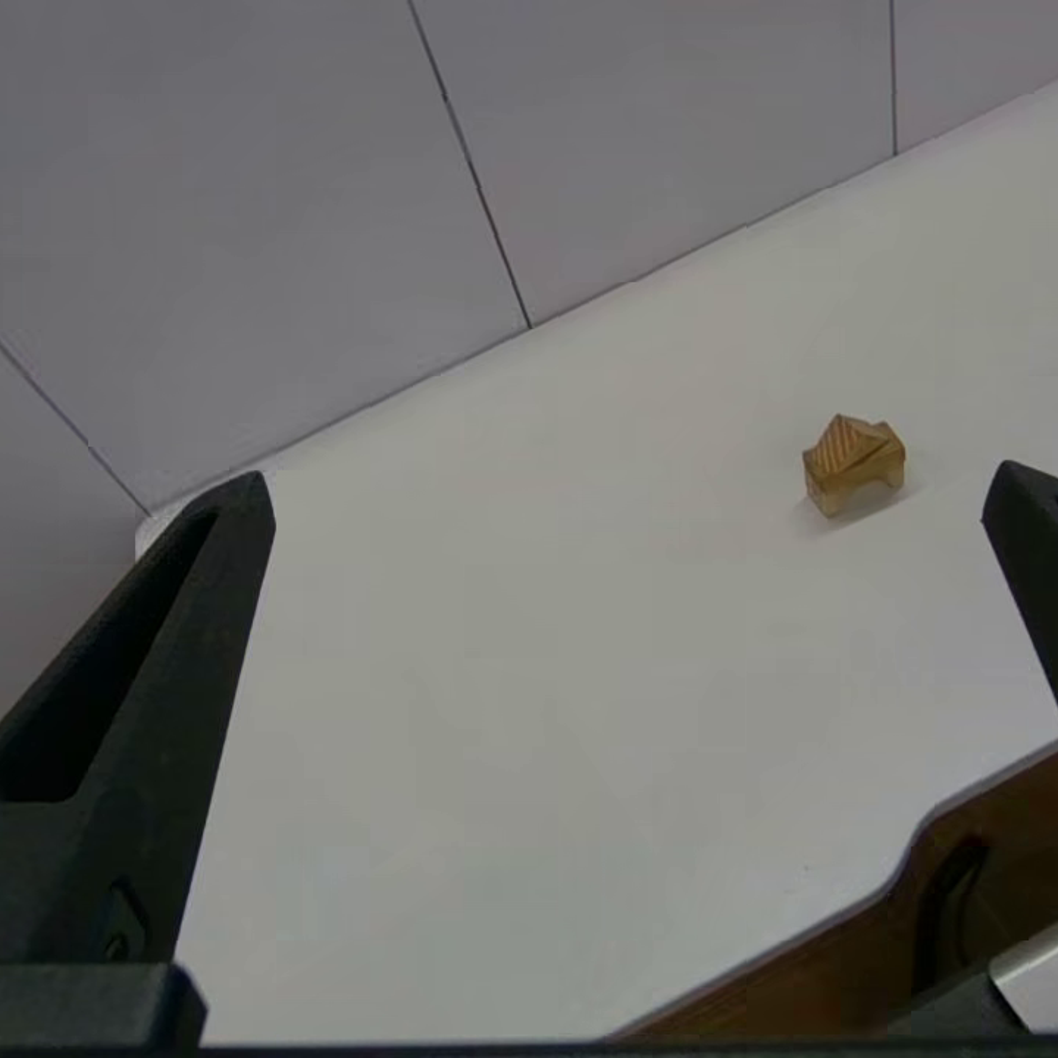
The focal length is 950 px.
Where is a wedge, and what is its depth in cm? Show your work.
Pixel: (848, 441)
Endpoints: (805, 481), (900, 437)
Size in the image = √((900 − 805)² + (481 − 437)²) = 105 px
Physical size ≈ 6.7 cm
Distance = focal length × physical size / size in the image = 950 × 6.7 / 105 = 60.6 cm
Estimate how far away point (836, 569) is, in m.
0.633
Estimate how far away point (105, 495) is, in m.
0.860
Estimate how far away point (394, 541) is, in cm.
76.7
